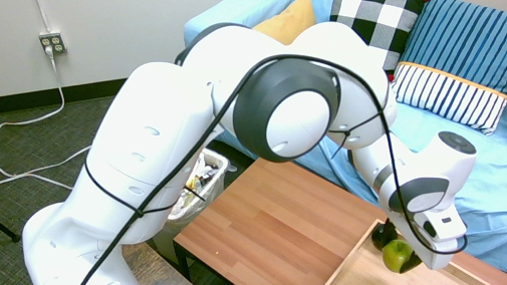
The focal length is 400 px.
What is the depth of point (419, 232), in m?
0.800
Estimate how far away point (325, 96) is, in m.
0.388
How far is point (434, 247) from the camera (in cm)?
75.0
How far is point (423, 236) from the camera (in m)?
0.790
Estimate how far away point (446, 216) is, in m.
0.748
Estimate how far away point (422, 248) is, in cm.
79.4
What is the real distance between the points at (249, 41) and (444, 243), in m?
0.562
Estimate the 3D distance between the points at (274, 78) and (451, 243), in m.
0.569
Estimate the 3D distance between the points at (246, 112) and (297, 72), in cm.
6.2
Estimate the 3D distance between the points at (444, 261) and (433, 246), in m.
0.036
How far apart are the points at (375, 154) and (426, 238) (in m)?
0.213
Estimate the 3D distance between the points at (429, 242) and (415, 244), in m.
0.040
